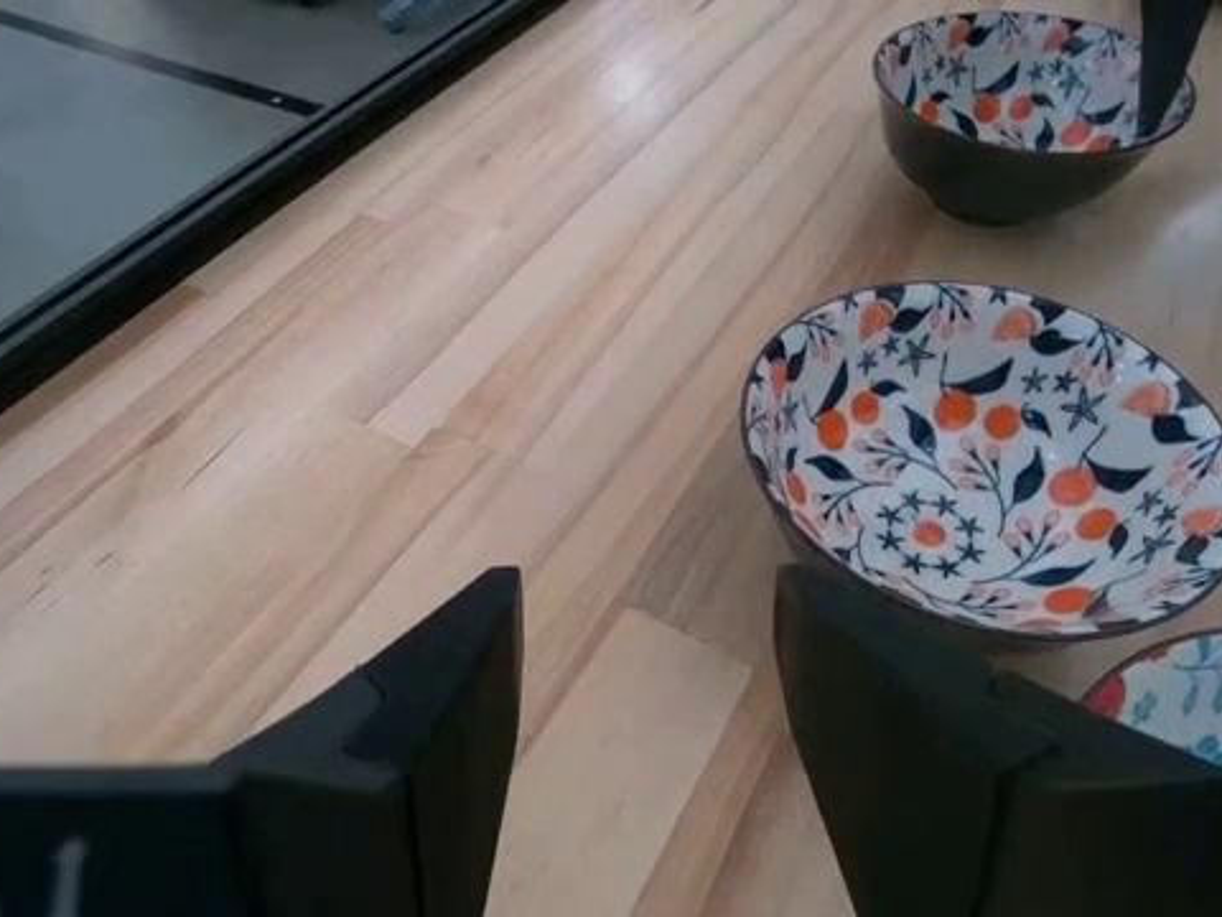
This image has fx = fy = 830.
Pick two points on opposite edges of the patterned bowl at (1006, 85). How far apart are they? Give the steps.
Real span ≈ 11.4 cm
Edge pixels: (885, 129), (1192, 95)
Apparent span = √((1192 − 885)² + (129 − 95)²) = 309 px
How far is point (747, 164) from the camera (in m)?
0.398
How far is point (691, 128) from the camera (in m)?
0.422
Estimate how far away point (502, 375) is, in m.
0.314
